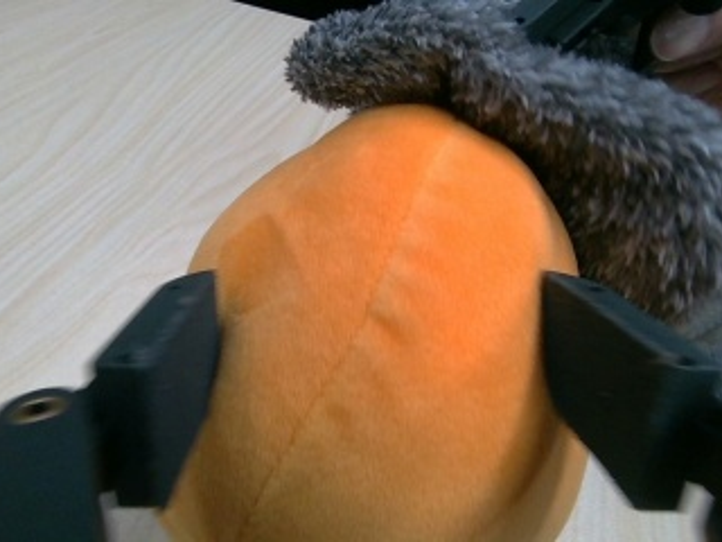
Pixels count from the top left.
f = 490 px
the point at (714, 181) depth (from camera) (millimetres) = 112
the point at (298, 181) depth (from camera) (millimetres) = 98
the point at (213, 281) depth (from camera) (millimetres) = 90
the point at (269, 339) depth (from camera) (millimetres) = 84
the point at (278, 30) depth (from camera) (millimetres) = 423
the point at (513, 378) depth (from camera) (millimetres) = 86
